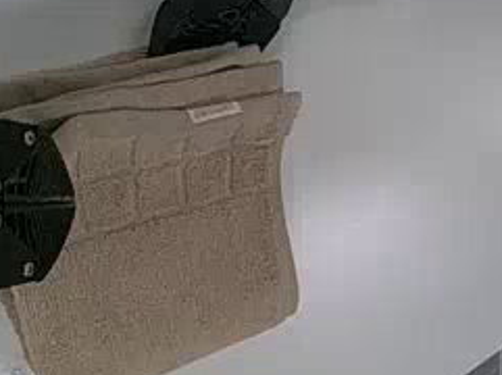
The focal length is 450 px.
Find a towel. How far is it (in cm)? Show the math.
Pixel: (167, 284)
Edge pixels: (95, 63), (212, 350)
Size in pixels = sqrt((212 - 95)**2 + (350 - 63)**2) = 310 px
True size ~ 18.6 cm
Depth = focal length * true size / size in pixels = 450 * 18.6 / 310 = 27.0 cm
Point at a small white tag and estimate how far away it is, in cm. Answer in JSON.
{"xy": [205, 113], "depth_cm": 23.7}
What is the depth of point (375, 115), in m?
0.35
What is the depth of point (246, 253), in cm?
29.2
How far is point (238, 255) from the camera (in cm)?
28.9
